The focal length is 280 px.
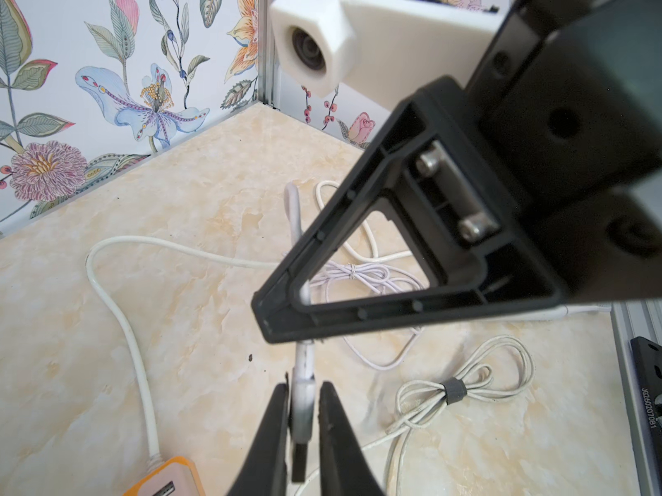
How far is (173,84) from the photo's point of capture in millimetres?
455

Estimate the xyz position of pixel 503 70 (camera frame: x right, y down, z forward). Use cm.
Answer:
(4.3, -4.2, 7.4)

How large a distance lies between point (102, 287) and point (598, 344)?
61.4cm

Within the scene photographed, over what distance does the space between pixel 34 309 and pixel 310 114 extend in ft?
1.986

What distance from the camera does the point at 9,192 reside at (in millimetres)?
314

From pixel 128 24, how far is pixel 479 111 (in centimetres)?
49.4

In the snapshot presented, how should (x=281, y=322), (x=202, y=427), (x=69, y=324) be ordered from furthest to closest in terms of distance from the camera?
(x=69, y=324) > (x=202, y=427) > (x=281, y=322)

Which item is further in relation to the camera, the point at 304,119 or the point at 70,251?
the point at 304,119

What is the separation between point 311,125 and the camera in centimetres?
68.5

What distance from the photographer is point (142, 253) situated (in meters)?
0.332

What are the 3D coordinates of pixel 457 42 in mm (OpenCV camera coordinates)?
(38, -59, 88)

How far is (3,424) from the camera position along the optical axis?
21.0 centimetres

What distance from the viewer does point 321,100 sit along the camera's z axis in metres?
0.639

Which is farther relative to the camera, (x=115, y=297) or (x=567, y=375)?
(x=567, y=375)

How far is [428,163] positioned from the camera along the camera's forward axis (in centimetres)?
7.8

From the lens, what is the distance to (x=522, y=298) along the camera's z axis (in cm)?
7.1

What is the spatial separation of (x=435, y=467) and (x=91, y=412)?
312 millimetres

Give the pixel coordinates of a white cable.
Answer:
(304, 368)
